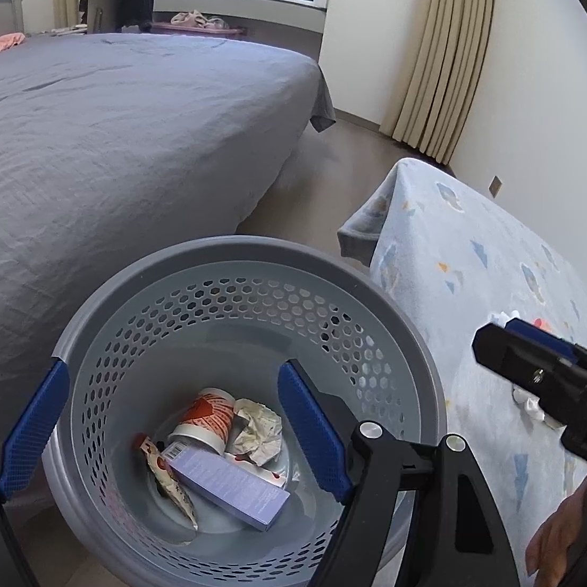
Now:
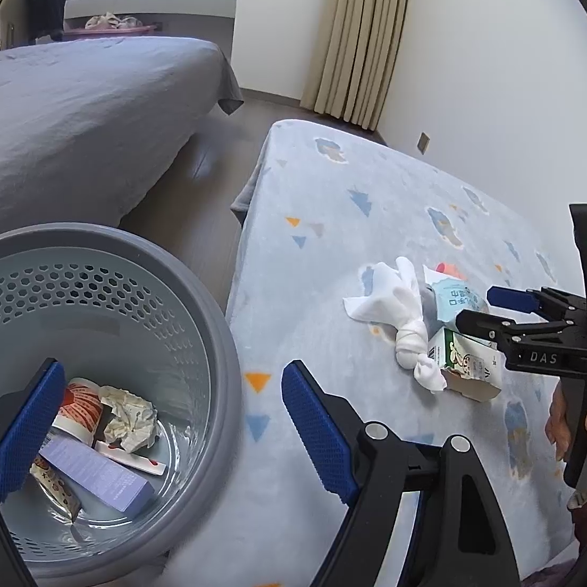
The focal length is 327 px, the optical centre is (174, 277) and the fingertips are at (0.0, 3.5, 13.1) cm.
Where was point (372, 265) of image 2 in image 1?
[496, 314]
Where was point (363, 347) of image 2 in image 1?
[495, 384]
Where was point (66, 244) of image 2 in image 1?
[271, 260]
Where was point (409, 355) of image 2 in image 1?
[522, 392]
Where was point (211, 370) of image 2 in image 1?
[422, 396]
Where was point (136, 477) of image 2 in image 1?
[279, 491]
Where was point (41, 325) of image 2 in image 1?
[206, 335]
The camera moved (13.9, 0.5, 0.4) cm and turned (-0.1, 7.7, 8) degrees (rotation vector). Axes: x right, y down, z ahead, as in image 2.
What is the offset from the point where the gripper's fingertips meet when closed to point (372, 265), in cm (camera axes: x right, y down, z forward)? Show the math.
In image 1: (496, 314)
Lens distortion: too large to triangulate
Depth by eye ≈ 27.2 cm
Right of the camera ≈ 19.0 cm
Down from the camera ≈ -1.1 cm
From the fingertips = (right, down, depth) − fingertips = (19.0, -1.1, 27.2) − (0.0, 3.5, 13.1) = (19.0, -4.6, 14.1) cm
If I closed now, would that point be between the fingertips? no
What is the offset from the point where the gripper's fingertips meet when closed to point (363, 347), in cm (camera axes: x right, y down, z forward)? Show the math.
In image 1: (495, 384)
Lens distortion: too large to triangulate
Depth by eye ≈ 21.1 cm
Right of the camera ≈ 14.1 cm
Down from the camera ≈ 5.3 cm
From the fingertips = (right, down, depth) − fingertips = (14.1, 5.3, 21.1) − (0.0, 3.5, 13.1) = (14.1, 1.8, 8.0) cm
If I closed now, would that point be between the fingertips? no
